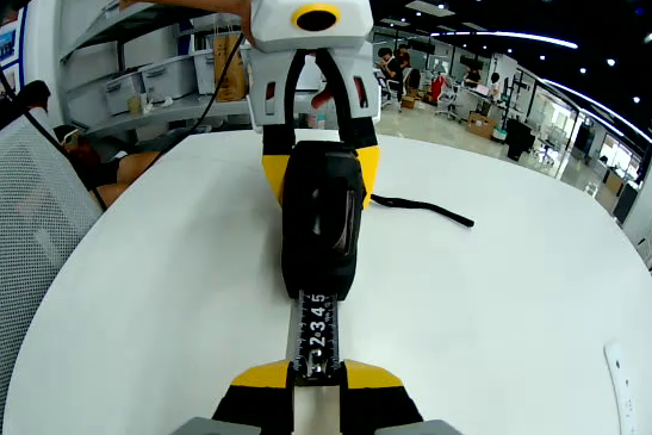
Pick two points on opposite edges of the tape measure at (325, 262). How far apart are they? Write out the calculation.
Physical size ≈ 4.3 cm
Edge pixels: (281, 262), (355, 262)
Size in pixels = 355 - 281 = 74 px
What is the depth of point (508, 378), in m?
0.12
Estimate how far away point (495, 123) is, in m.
3.28
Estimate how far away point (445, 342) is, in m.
0.14
